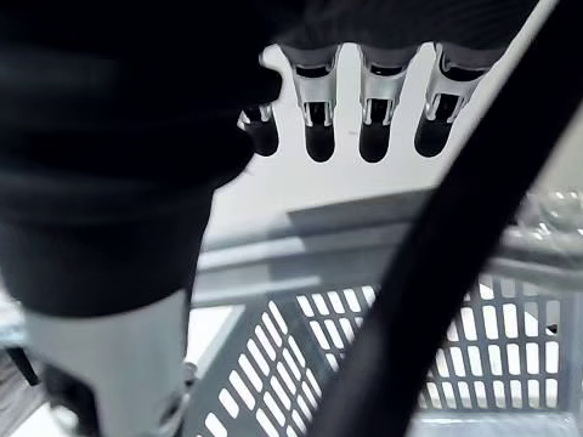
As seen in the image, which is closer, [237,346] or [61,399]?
[61,399]

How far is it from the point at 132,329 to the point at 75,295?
0.013 m

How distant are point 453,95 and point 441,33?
0.225 ft

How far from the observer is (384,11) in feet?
0.226

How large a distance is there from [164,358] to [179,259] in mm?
28

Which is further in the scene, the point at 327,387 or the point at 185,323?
the point at 185,323

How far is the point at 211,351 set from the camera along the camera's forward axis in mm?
259

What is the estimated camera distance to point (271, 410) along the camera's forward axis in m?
0.297

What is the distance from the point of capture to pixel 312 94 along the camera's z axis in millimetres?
153

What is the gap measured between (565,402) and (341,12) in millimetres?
374

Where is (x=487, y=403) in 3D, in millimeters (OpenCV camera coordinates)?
(181, 171, 332)

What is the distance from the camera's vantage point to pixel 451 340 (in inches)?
12.52

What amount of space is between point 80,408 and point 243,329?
0.663ft

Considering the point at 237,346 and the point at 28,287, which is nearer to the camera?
the point at 28,287

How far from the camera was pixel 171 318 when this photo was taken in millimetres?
82

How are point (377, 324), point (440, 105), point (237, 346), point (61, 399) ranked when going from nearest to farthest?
point (377, 324), point (61, 399), point (440, 105), point (237, 346)

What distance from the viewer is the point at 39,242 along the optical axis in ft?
0.210

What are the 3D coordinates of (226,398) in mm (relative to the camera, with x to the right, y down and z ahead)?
(-44, 124, 259)

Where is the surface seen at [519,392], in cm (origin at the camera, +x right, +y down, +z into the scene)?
(20.2, 15.5, 31.7)

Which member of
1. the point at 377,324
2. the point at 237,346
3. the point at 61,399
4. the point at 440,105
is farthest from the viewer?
the point at 237,346

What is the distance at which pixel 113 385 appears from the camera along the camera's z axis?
0.085 m

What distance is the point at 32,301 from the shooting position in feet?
0.235

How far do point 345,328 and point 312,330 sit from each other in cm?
3.2
